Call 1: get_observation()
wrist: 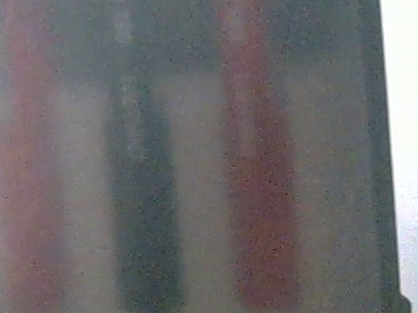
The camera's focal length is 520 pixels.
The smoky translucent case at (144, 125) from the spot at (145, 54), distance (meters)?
0.010 m
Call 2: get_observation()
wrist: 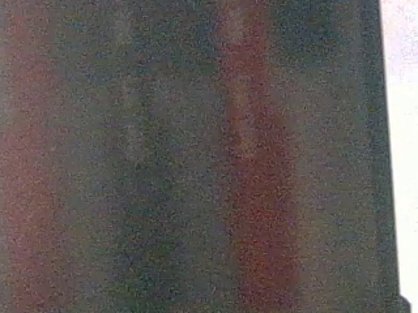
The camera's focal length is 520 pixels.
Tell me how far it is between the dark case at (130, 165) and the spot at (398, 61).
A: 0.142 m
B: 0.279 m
A: 0.142 m
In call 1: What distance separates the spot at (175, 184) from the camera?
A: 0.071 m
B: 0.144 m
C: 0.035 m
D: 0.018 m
A: 0.071 m
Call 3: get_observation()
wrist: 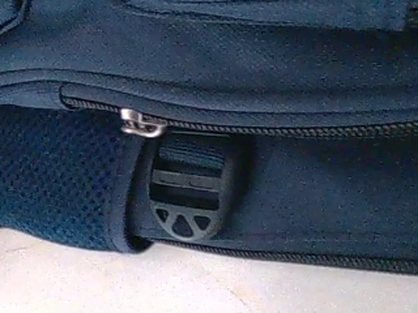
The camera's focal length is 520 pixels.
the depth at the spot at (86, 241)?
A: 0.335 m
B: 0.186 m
B: 0.186 m
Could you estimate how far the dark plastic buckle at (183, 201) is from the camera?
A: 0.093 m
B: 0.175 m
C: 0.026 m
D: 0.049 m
B: 0.175 m
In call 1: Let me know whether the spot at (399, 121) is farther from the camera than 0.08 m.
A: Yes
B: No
A: Yes
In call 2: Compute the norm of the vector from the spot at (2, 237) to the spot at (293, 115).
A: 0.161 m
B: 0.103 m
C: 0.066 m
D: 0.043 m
D: 0.043 m
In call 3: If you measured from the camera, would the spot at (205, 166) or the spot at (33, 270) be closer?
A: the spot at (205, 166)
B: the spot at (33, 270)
A: the spot at (205, 166)
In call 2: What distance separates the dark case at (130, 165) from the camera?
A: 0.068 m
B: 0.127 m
A: 0.068 m
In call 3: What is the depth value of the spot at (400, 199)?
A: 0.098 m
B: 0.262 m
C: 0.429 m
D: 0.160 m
D: 0.160 m
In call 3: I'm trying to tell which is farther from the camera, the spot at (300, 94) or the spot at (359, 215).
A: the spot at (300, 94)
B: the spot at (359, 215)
B: the spot at (359, 215)
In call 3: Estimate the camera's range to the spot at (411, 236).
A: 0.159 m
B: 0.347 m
A: 0.159 m
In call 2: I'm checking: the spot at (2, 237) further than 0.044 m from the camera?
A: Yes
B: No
A: Yes
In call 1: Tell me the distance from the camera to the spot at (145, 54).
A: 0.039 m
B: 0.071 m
B: 0.071 m
